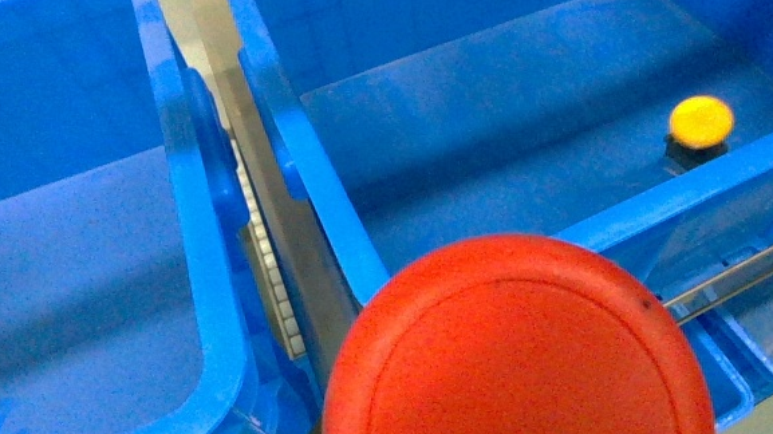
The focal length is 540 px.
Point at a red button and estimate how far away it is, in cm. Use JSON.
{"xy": [517, 377], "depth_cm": 6.9}
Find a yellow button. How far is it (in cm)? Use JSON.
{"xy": [698, 121], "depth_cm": 40.9}
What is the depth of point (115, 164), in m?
0.45
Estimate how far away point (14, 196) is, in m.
0.44
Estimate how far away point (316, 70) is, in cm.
47.6
